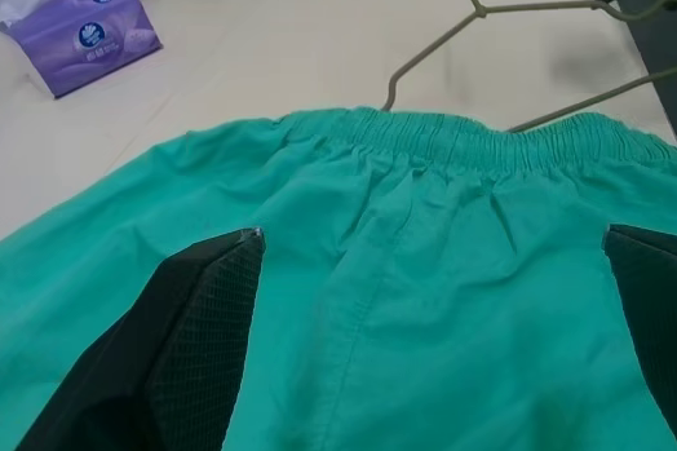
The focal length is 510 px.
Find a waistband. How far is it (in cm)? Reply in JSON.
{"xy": [437, 138], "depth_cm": 25.4}
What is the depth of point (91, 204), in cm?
27.8
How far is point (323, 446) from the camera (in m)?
0.159
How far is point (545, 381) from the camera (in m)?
0.161
